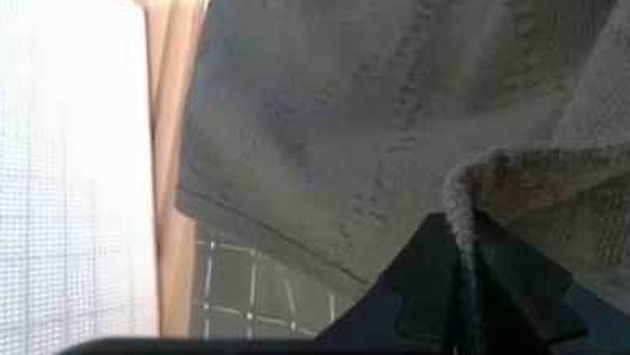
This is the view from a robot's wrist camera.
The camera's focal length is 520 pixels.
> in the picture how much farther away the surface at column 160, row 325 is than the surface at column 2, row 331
8.0 cm
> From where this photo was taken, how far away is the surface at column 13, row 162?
36.5 cm
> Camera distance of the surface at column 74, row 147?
39.9 cm
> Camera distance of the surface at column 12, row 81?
37.3 cm
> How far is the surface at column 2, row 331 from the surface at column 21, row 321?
1.1 cm
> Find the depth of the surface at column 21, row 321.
35.2 cm
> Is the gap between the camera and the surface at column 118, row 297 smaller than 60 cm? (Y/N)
Y
